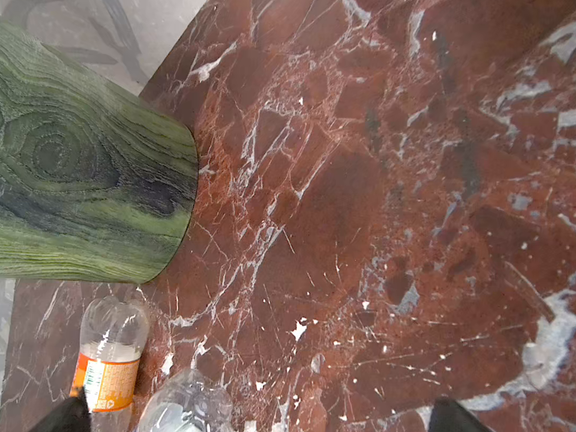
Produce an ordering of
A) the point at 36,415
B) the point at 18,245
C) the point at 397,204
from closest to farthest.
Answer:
1. the point at 397,204
2. the point at 18,245
3. the point at 36,415

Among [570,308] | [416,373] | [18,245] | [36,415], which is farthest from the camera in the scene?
[36,415]

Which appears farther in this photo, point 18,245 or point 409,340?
point 18,245

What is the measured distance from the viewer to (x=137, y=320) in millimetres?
335

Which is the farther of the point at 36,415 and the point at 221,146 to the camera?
the point at 36,415

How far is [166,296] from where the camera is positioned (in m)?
0.353

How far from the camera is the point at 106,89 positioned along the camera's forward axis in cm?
30.4

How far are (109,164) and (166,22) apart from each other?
0.899 ft

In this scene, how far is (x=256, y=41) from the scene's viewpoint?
0.349m

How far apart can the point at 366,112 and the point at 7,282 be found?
3.018 feet

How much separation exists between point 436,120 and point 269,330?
0.556 ft

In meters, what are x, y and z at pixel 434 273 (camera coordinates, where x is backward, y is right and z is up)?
(-0.199, 0.077, -0.029)

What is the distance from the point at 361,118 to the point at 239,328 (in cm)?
17.2

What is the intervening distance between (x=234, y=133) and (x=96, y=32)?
27.9 cm

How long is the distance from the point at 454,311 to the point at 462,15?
160 millimetres

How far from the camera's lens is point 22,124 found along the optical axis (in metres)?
0.234

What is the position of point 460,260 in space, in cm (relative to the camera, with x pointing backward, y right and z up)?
(-19.3, 8.7, -2.1)

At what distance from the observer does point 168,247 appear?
0.349 meters

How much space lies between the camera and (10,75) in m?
0.232

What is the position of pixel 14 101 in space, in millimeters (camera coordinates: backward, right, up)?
(-231, -190, 75)

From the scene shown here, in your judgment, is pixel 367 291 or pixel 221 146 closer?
pixel 367 291

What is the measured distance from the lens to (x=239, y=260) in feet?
0.974

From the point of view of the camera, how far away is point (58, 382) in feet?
1.567
